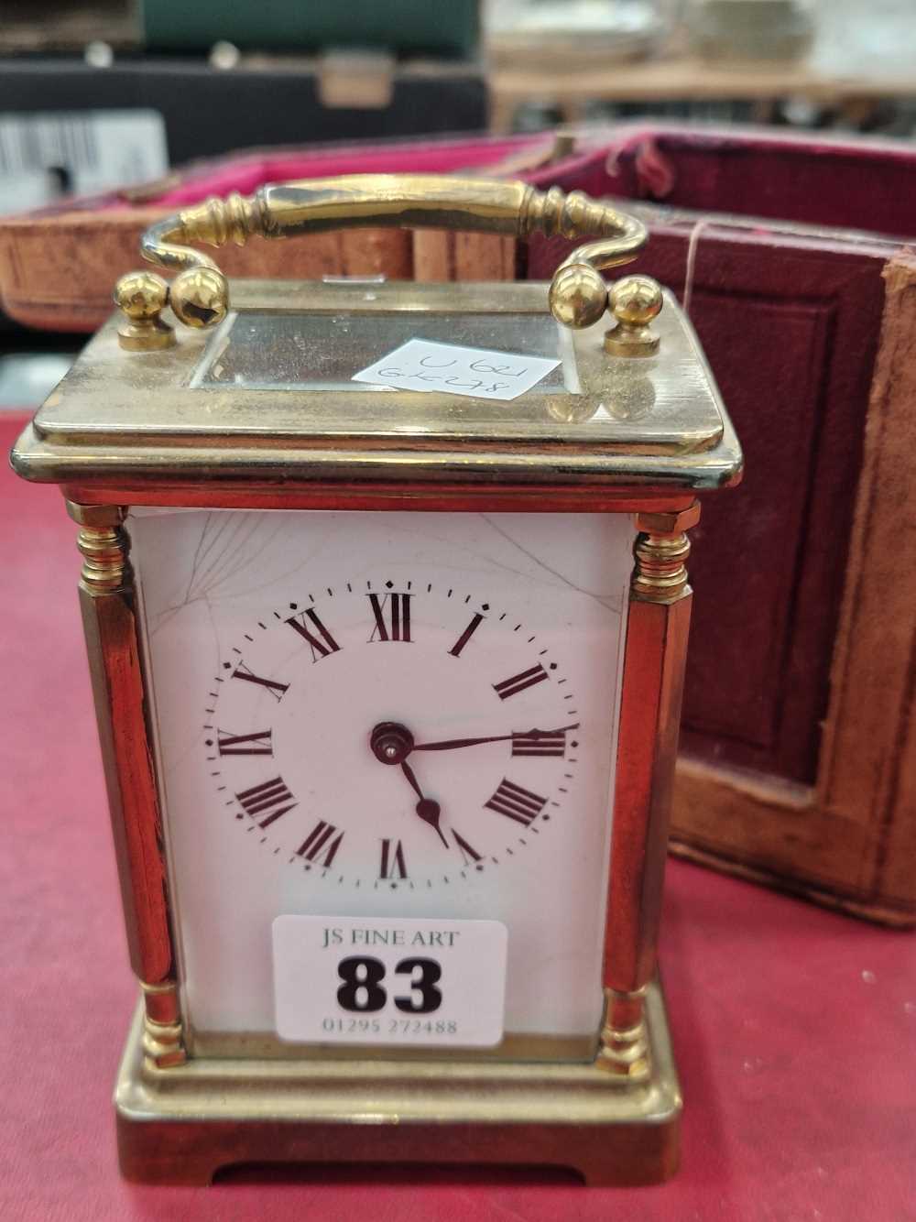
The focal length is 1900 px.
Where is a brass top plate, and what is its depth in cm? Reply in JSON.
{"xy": [380, 428], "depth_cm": 24.2}
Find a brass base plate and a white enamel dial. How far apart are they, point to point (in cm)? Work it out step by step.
Brass base plate: pixel (398, 1116), depth ~ 28.0 cm
White enamel dial: pixel (385, 738), depth ~ 26.3 cm
Gap across the image ~ 5.7 cm
Depth gap = 28.0 - 26.3 = 1.7 cm
Straight-line distance = sqrt(gap across the image**2 + depth gap**2) = sqrt(5.7**2 + 1.7**2) = 5.9 cm
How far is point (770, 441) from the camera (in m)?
0.31
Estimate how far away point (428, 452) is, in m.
0.24
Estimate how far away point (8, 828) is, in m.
0.36
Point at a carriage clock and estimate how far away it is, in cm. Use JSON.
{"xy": [394, 690], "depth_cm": 26.3}
